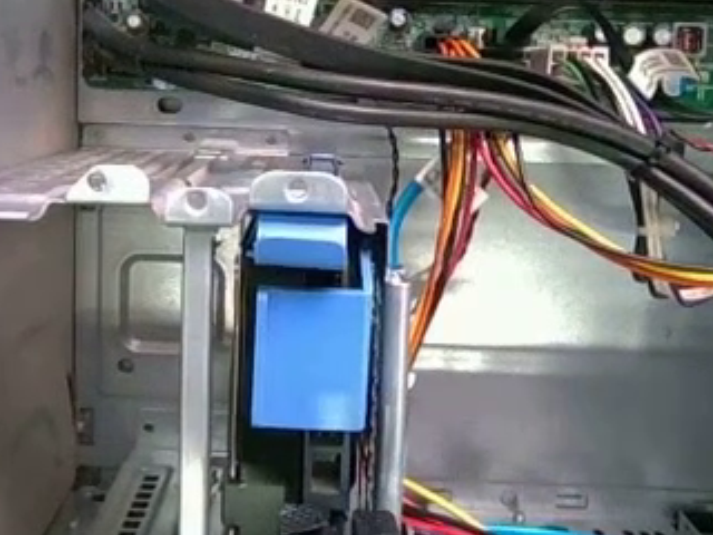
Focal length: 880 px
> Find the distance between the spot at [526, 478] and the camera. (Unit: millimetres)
~343 millimetres
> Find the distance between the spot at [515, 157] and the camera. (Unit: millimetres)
~243 millimetres
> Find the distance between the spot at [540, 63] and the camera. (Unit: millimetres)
~278 millimetres
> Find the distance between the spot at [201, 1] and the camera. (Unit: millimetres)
~224 millimetres
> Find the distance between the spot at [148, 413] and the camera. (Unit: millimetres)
~327 millimetres
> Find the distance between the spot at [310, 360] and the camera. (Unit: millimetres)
~165 millimetres
